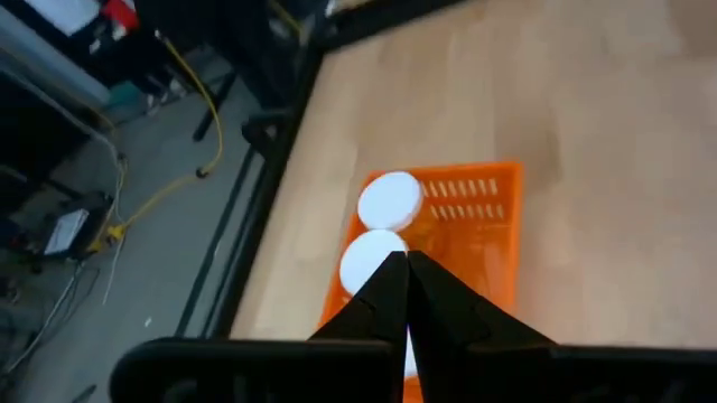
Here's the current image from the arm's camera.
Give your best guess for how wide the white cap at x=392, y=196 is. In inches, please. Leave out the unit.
1.8
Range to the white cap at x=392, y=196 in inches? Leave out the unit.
9.5
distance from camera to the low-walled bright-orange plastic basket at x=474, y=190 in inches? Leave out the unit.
9.7
